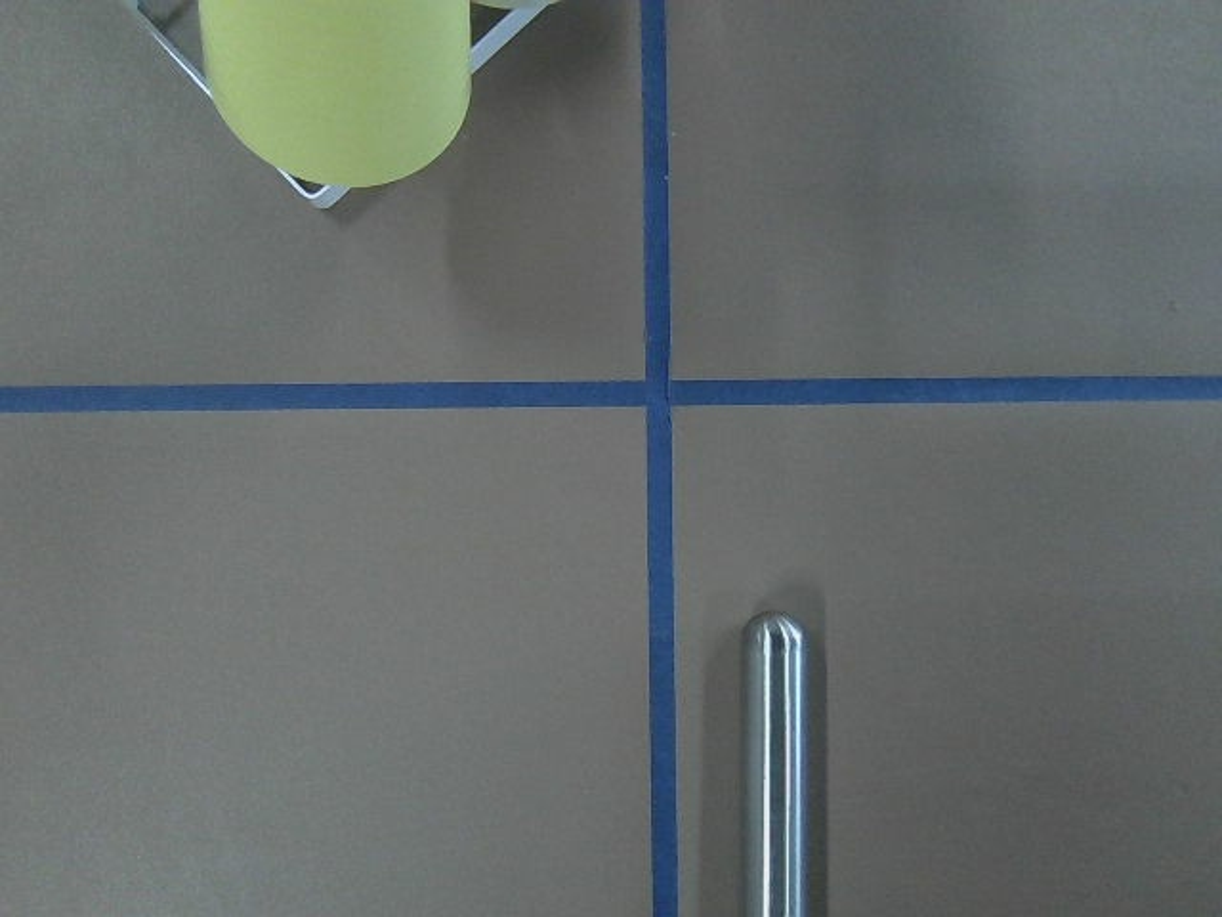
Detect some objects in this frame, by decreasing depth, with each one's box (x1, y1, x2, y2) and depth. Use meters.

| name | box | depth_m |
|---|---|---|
| silver metal rod | [745, 613, 808, 917] | 0.339 |
| white wire rack | [124, 0, 546, 208] | 0.338 |
| yellow-green cup | [200, 0, 472, 187] | 0.231 |

